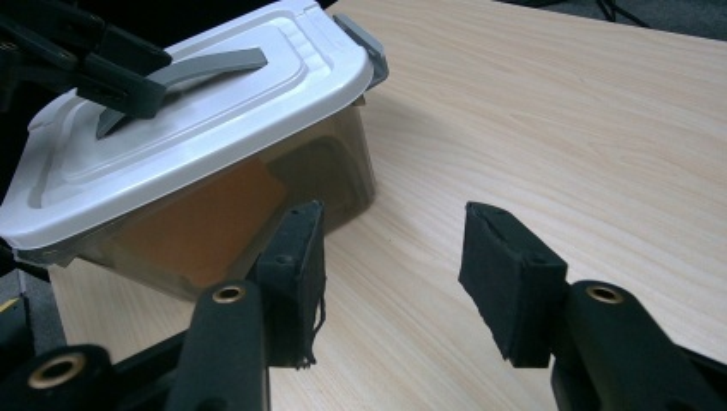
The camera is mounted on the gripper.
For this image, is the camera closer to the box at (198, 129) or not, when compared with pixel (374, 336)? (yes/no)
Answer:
yes
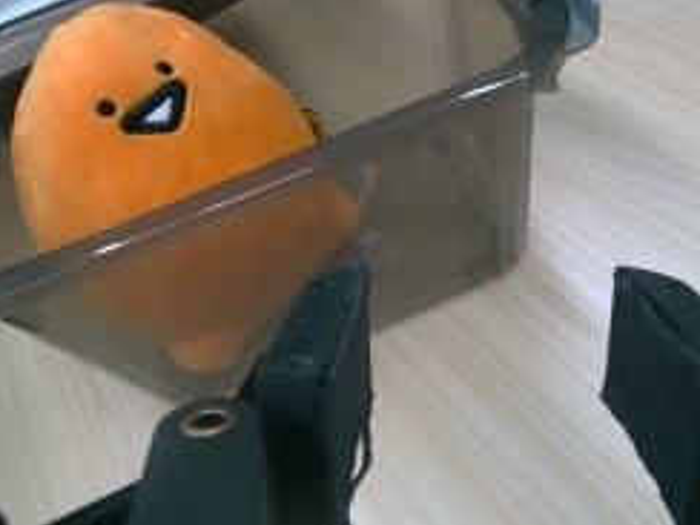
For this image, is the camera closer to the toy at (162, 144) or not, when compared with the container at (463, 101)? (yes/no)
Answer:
no
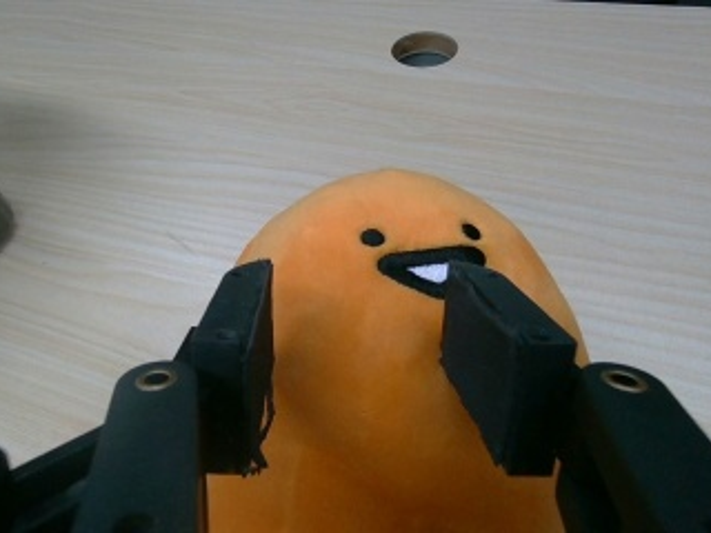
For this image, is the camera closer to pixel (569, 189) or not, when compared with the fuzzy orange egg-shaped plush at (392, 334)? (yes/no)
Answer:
no
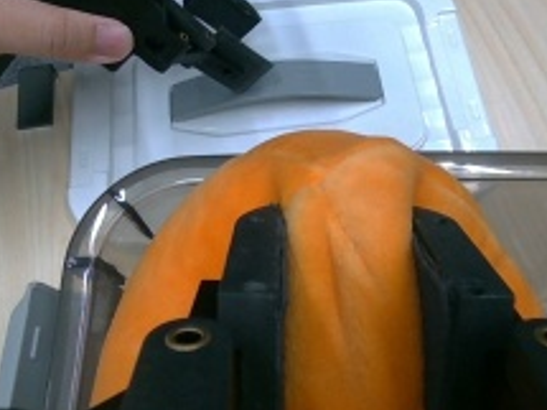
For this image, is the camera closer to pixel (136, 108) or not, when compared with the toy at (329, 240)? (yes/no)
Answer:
no
